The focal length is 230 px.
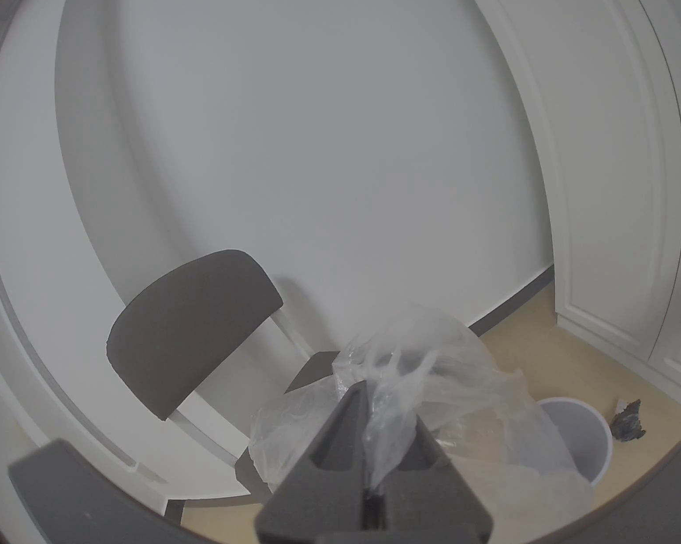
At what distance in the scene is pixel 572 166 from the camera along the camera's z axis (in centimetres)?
35.8

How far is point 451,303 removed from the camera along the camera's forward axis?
80.3 centimetres

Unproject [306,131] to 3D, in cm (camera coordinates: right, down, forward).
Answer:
(-10.5, -38.8, 57.5)

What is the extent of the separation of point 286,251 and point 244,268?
0.538 ft

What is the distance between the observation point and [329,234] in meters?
0.673

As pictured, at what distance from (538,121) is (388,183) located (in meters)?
0.467

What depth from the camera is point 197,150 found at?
1.809 ft

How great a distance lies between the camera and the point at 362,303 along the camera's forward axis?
751mm

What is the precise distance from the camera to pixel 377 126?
58.8 centimetres

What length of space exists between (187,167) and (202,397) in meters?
0.601

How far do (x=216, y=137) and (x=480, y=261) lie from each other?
971mm

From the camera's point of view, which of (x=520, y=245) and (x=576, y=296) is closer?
(x=576, y=296)

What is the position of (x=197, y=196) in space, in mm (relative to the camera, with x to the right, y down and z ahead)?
(-415, -213, 590)

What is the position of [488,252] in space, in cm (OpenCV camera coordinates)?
(56.3, -7.4, 75.9)

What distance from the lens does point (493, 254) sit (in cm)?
76.6

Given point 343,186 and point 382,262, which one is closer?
point 343,186

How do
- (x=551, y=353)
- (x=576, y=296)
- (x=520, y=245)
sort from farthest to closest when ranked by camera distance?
(x=520, y=245)
(x=551, y=353)
(x=576, y=296)

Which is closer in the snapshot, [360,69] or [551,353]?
[360,69]

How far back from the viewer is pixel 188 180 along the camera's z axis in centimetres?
57.3

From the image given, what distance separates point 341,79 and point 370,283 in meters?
0.630

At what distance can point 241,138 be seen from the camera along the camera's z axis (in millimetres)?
559

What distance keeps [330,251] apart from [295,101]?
0.447 m

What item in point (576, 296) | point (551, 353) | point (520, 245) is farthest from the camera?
point (520, 245)
